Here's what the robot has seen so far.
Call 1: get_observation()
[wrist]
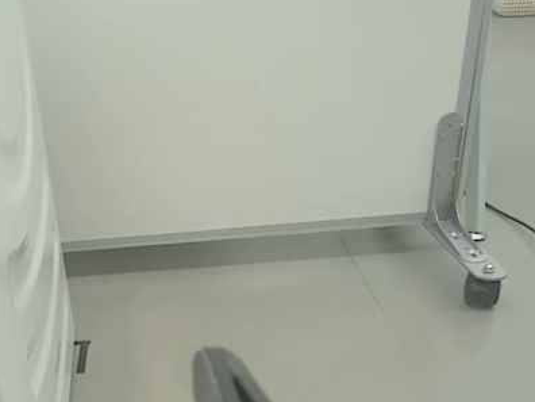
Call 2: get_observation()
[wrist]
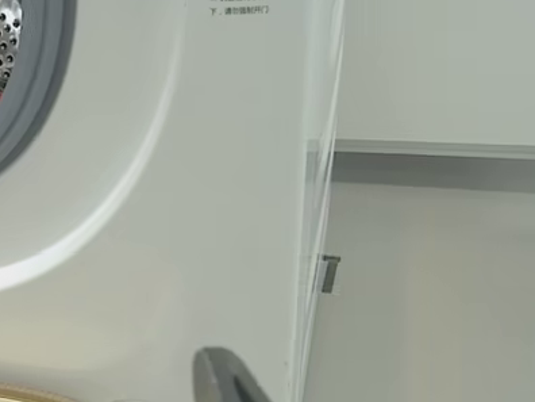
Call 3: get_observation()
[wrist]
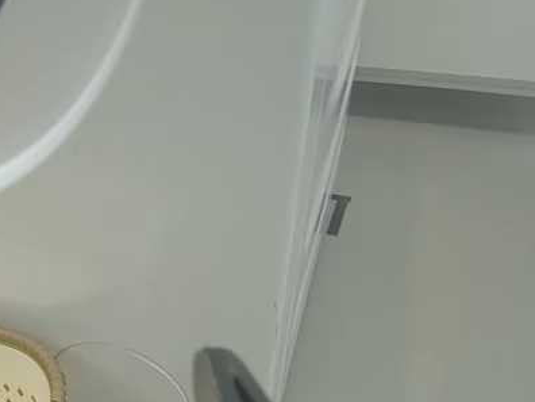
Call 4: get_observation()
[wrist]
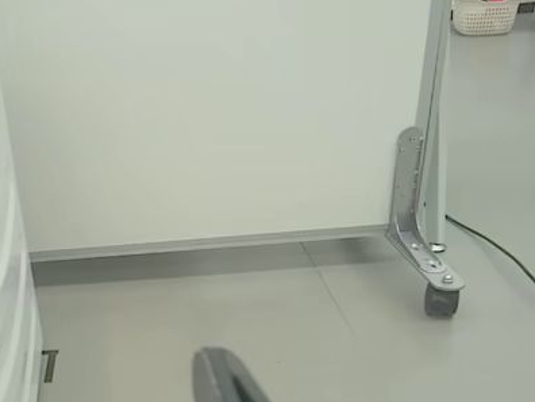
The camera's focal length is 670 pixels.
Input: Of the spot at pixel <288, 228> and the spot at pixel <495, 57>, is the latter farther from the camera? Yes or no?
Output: yes
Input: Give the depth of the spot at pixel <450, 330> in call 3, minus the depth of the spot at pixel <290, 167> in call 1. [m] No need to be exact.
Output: -0.37 m
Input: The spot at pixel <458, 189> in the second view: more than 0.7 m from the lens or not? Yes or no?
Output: yes
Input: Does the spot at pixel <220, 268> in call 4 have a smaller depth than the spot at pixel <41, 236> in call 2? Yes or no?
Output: no
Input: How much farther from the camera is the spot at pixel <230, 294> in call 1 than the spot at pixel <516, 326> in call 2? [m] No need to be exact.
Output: 0.26 m
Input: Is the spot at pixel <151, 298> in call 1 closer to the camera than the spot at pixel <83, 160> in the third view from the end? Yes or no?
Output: no
